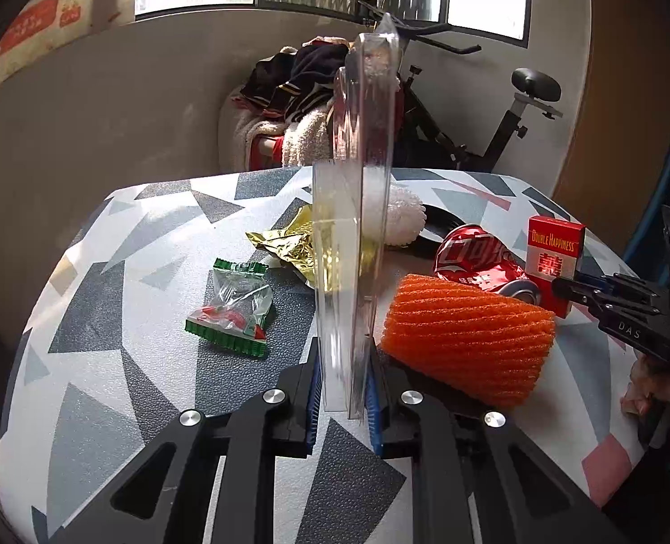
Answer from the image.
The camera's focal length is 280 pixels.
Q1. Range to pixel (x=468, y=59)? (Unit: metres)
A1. About 0.918 metres

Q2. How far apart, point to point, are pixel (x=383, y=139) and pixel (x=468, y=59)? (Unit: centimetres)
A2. About 145.3 centimetres

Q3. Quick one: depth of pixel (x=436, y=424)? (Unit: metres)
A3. About 0.063 metres

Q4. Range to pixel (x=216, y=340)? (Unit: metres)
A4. About 0.190 metres

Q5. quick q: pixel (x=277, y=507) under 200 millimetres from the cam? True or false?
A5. True

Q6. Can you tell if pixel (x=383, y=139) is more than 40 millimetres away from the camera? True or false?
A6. True

